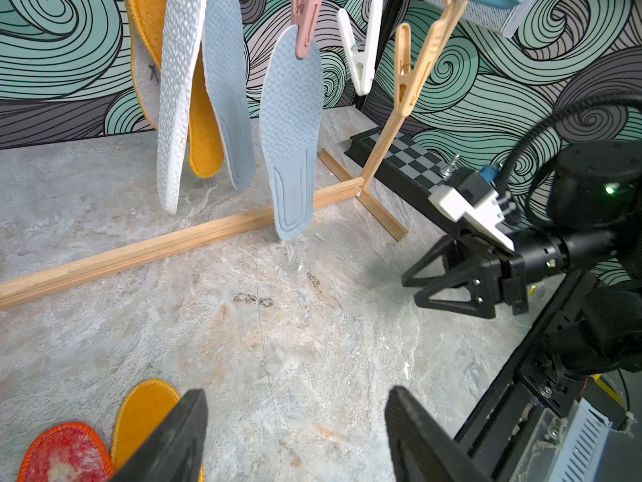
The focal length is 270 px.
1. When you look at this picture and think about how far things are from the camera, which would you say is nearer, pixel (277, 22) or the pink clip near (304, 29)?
the pink clip near (304, 29)
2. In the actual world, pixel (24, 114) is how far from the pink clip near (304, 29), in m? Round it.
0.53 m
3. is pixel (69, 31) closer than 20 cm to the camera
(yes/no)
no
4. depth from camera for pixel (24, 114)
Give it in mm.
420 mm
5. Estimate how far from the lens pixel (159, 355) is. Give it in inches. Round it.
12 in
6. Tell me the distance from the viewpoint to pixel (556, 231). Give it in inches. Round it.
13 in
